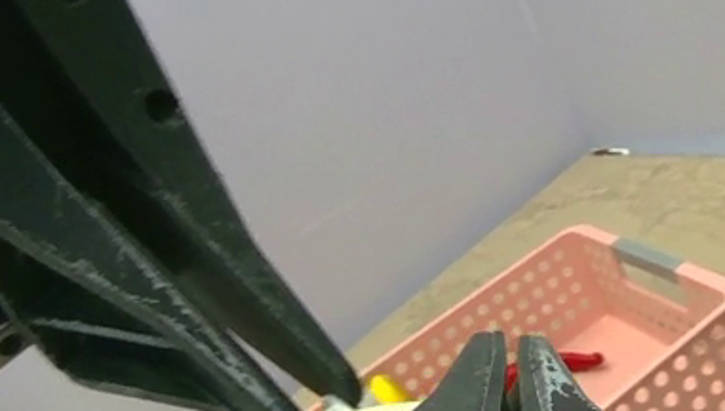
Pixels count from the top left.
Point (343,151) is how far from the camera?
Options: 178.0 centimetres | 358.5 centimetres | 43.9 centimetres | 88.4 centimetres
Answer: 88.4 centimetres
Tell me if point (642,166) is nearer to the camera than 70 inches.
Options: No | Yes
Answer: Yes
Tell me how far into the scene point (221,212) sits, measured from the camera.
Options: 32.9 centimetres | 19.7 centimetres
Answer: 19.7 centimetres
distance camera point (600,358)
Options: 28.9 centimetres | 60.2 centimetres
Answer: 60.2 centimetres
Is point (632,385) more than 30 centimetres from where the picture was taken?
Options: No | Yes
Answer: Yes
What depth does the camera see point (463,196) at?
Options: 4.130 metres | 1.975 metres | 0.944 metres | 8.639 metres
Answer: 0.944 metres
